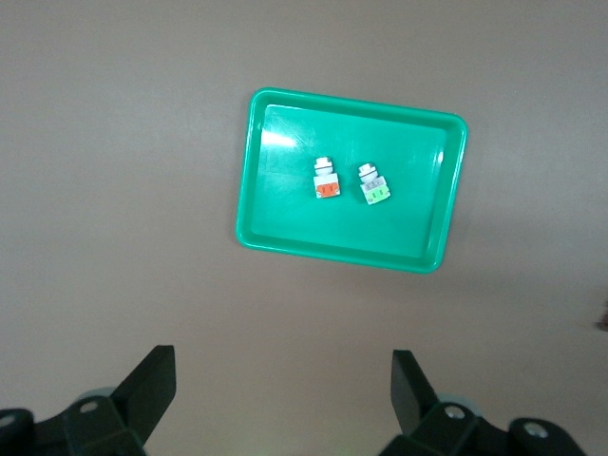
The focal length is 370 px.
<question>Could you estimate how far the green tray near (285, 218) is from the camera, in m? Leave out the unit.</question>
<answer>0.615</answer>
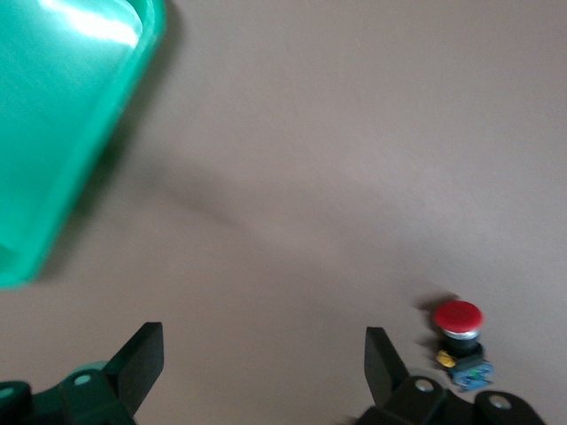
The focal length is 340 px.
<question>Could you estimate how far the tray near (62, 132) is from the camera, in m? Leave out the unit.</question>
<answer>0.255</answer>
